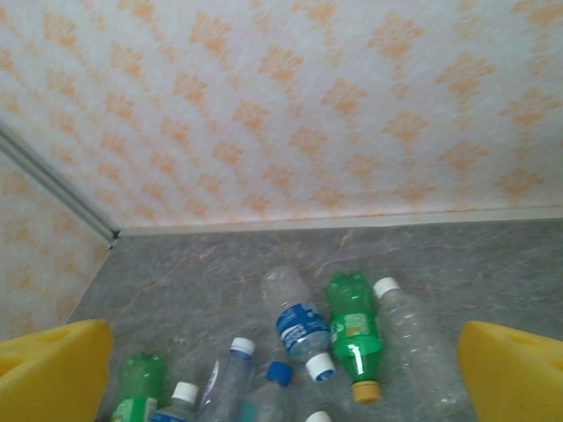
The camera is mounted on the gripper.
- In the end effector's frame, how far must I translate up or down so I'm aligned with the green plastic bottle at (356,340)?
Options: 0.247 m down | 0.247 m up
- 0.247 m down
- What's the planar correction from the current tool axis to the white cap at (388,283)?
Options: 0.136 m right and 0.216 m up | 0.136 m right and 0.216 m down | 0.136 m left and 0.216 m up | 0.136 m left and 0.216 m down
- 0.136 m right and 0.216 m down
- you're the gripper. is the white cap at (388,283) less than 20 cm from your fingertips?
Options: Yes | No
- No
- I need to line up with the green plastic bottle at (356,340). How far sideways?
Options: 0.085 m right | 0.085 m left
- 0.085 m right
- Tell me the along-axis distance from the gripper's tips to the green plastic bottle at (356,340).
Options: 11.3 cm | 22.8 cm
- 22.8 cm
